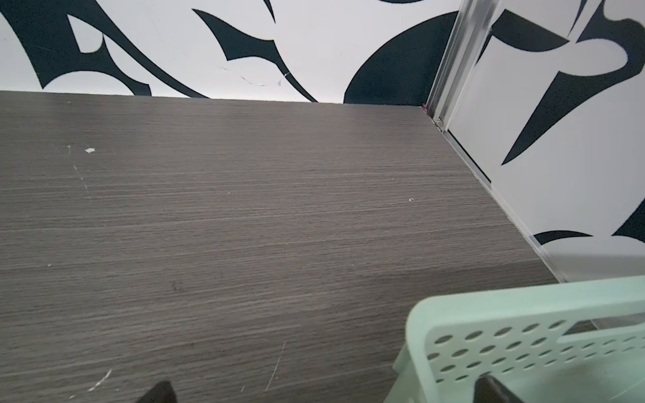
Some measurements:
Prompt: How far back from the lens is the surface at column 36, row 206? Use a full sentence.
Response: As far as I can tell, the surface at column 36, row 206 is 241 millimeters from the camera.

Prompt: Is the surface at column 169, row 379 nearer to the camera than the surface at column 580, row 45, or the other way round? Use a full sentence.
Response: Of the surface at column 580, row 45 and the surface at column 169, row 379, nearest the camera position is the surface at column 169, row 379.

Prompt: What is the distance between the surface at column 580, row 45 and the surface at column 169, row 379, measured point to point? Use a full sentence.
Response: The estimated distance from the surface at column 169, row 379 to the surface at column 580, row 45 is 427 millimeters.

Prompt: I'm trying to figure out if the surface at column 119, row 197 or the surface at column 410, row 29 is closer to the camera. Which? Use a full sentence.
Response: In the comparison between the surface at column 119, row 197 and the surface at column 410, row 29, the closer to the camera is the surface at column 119, row 197.

